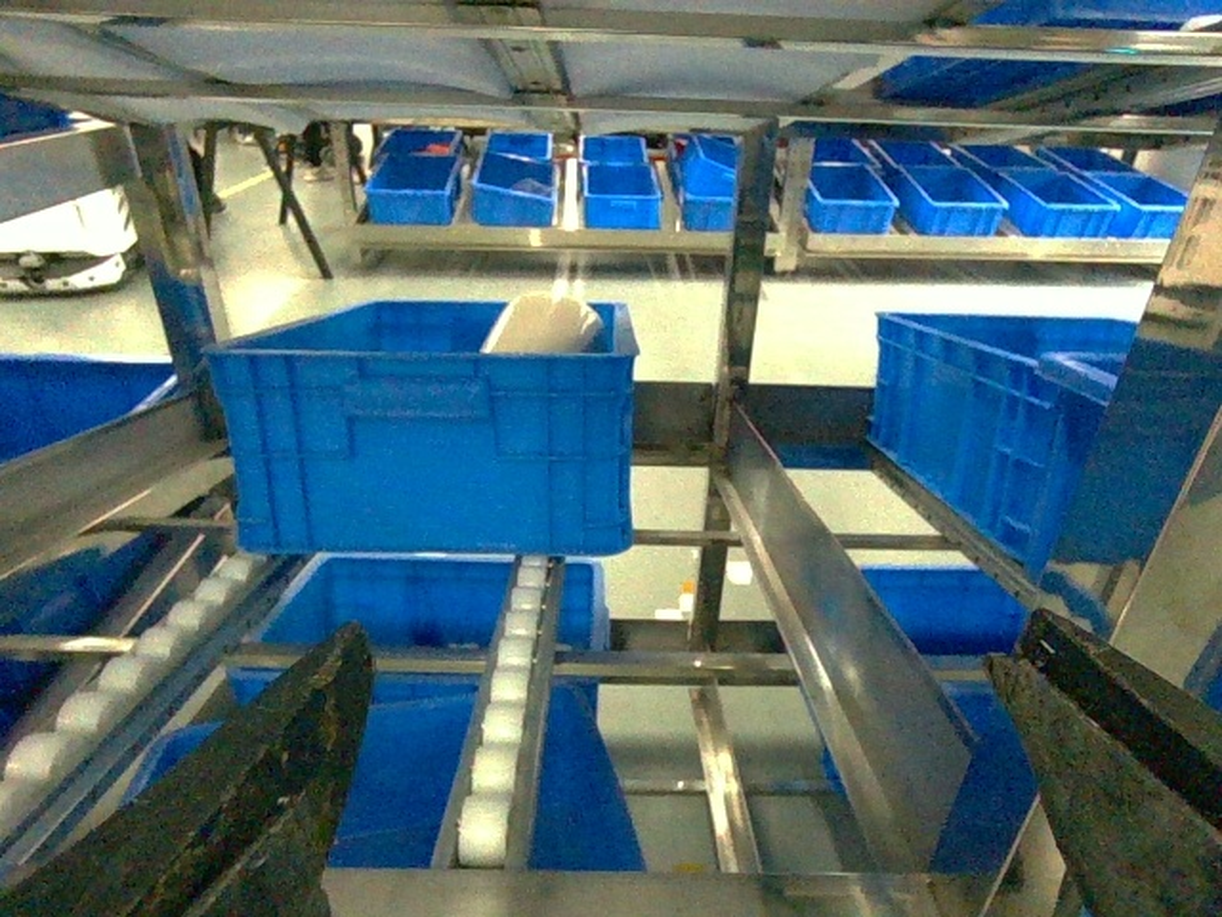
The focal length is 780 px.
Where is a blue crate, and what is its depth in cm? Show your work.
Location: (384, 438)
Opposite edges: (229, 426), (630, 429)
Size in the image = sqrt((630 - 229)^2 + (429 - 426)^2) = 401 px
Physical size: about 29.9 cm
Distance from the camera = focal length * physical size / size in the image = 780 * 29.9 / 401 = 58.2 cm
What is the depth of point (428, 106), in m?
0.63
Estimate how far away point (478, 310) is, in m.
0.93
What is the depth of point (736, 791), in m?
0.96
